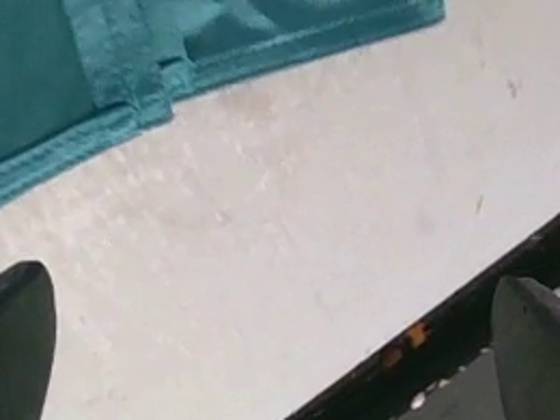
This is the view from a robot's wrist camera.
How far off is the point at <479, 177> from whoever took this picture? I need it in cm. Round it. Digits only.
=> 31
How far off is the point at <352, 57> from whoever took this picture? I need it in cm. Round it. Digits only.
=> 26
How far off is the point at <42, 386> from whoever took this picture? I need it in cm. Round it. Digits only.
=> 15
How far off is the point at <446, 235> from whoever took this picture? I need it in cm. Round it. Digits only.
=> 31
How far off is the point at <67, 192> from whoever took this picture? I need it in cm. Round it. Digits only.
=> 24
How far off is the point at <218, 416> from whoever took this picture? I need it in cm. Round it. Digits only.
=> 29
